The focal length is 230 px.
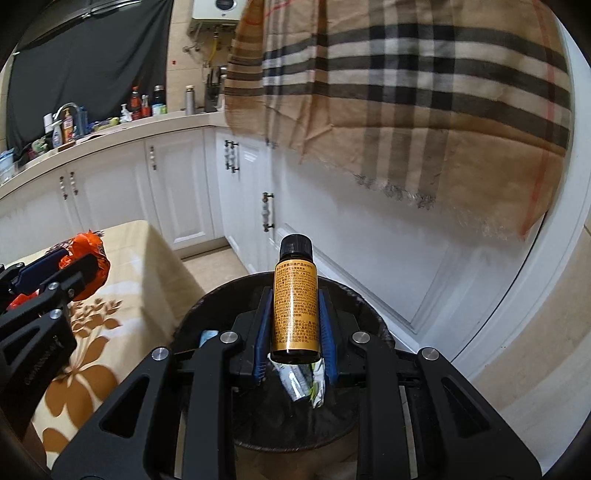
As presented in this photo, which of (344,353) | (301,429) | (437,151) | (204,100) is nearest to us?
(344,353)

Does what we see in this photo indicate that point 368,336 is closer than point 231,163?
Yes

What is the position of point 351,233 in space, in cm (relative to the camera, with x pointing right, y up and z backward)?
(9.6, 0.8, -39.1)

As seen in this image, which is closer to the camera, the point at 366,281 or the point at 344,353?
the point at 344,353

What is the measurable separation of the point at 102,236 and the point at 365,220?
0.461m

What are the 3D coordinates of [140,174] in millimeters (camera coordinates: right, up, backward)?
(-735, 299, -854)

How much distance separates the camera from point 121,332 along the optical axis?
6.22 inches

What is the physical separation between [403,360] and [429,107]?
221 mm

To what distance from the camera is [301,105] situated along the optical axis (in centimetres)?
30.7

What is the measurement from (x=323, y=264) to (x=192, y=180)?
862 mm

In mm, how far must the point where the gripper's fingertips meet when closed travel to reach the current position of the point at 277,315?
28

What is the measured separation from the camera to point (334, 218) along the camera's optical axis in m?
0.418

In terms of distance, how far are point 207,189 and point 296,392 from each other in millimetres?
1057

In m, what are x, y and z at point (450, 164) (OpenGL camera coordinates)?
(0.151, 0.072, -0.177)

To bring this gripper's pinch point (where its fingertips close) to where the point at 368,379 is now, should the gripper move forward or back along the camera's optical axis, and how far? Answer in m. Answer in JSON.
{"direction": "back", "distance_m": 0.074}

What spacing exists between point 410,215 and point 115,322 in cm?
37.5

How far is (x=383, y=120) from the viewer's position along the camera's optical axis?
216 mm

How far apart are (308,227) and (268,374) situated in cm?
31.3

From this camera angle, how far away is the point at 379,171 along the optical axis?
9.80 inches

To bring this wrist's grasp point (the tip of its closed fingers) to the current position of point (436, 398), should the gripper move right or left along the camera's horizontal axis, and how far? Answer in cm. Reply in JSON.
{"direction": "right", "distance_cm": 3.8}

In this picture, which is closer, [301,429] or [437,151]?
[437,151]

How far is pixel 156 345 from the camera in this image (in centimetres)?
18.4

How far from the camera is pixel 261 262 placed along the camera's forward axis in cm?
83.3

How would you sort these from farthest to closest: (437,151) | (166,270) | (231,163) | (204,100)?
(204,100)
(231,163)
(166,270)
(437,151)

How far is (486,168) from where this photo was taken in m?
0.148

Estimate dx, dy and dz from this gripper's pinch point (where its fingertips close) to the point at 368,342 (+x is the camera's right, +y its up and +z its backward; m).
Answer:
(0.025, -0.001, 0.056)

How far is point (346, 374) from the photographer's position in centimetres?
6.2
